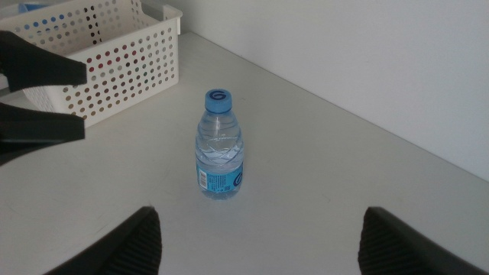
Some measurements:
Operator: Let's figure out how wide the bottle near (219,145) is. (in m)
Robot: 0.060 m
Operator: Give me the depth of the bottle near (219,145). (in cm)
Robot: 41.8 cm
